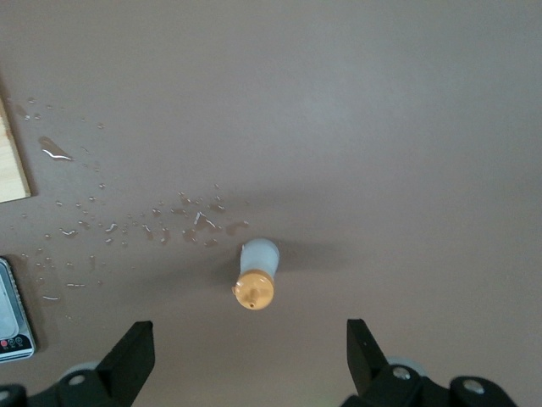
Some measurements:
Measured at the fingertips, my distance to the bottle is 0.290 m.
